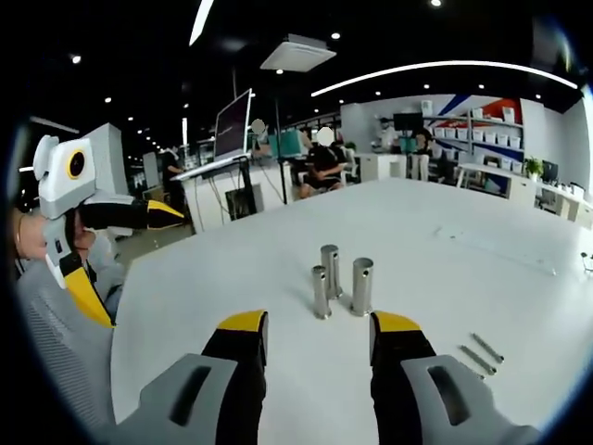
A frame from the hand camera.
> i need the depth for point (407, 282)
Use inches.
9 inches
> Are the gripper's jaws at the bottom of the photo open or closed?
They are open.
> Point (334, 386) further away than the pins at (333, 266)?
no
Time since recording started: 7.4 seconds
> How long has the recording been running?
The recording has been running for 7.4 seconds.
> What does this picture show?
A gripper with yellow-tipped jaws faces some metal cylinders on a white table, with another gripper held at the left and people in an office-like room behind.
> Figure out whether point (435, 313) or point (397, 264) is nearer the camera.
point (435, 313)
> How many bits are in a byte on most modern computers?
Eight bits.
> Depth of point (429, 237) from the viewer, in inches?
13 inches
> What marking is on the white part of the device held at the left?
It has a yellow circle with a dark center.
